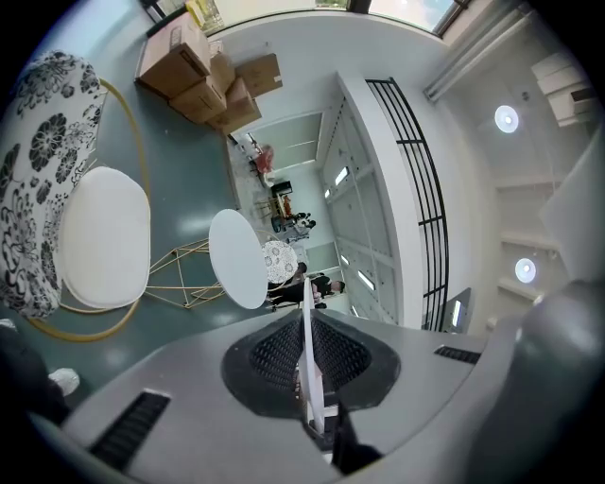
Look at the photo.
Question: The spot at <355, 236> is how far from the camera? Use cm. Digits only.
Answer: 464.3

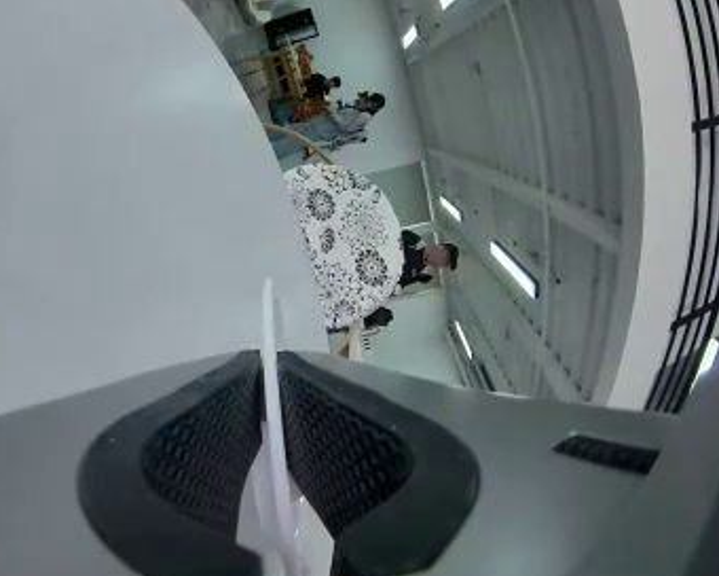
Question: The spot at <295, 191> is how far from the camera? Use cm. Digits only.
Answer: 73.5

